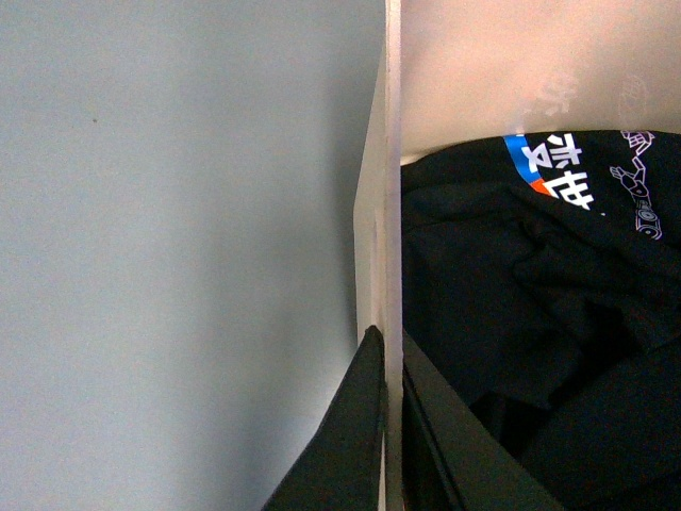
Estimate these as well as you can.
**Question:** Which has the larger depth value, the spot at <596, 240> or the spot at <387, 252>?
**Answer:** the spot at <596, 240>

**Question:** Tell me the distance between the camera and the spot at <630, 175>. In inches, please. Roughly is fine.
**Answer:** Around 11 inches.

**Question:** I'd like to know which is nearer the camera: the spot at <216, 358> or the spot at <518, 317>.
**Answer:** It looks like the spot at <518, 317> is nearer.

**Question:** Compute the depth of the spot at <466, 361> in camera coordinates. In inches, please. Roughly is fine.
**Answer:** Around 11 inches.

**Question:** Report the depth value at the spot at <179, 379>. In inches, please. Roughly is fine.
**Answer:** Roughly 13 inches from the viewpoint.

